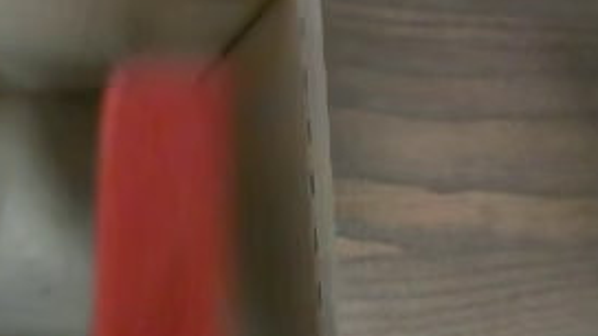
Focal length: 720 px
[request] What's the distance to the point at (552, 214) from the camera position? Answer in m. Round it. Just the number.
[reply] 0.28
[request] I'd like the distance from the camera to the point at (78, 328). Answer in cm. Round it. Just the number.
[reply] 20
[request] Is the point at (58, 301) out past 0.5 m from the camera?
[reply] No.
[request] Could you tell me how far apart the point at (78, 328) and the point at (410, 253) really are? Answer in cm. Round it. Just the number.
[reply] 11
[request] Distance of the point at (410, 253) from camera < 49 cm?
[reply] Yes.
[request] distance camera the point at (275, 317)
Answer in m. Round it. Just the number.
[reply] 0.15
